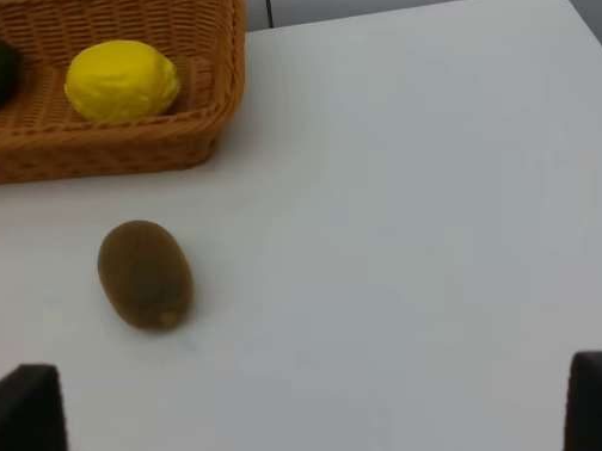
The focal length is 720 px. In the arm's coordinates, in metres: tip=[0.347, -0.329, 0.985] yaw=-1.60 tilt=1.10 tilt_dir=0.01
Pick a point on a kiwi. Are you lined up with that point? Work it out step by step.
Kiwi: at (145, 275)
Going straight down, the gripper lands: below the picture
Gap right in the picture ≈ -0.108 m
Gap up in the picture ≈ 0.197 m
Picture right, in the arm's axes = (cos(yaw), sin(yaw)) = (cos(-1.60), sin(-1.60)) = (-0.029, -1.000)
Picture up, in the arm's axes = (-sin(yaw), cos(yaw)) = (1.000, -0.029)
Move = gap right · picture right + gap up · picture up = -0.108 · (-0.029, -1.000) + 0.197 · (1.000, -0.029) = (0.200, 0.102) m
Goal = tip + move = (0.347, -0.329) + (0.200, 0.102) = (0.547, -0.227) m
Length of the move = √(0.200² + 0.102²) = 0.225 m
Lined up (within 0.02 m)? 0.225 ≥ 0.02, so no
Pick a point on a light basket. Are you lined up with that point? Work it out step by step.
Light basket: at (90, 147)
Going straight down, the gripper lands: below the picture
Gap right in the picture ≈ -0.160 m
Gap up in the picture ≈ 0.307 m
Picture right, in the arm's axes = (cos(yaw), sin(yaw)) = (cos(-1.60), sin(-1.60)) = (-0.029, -1.000)
Picture up, in the arm's axes = (-sin(yaw), cos(yaw)) = (1.000, -0.029)
Move = gap right · picture right + gap up · picture up = -0.160 · (-0.029, -1.000) + 0.307 · (1.000, -0.029) = (0.312, 0.151) m
Goal = tip + move = (0.347, -0.329) + (0.312, 0.151) = (0.659, -0.178) m
Length of the move = √(0.312² + 0.151²) = 0.347 m
Lined up (within 0.02 m)? 0.347 ≥ 0.02, so no
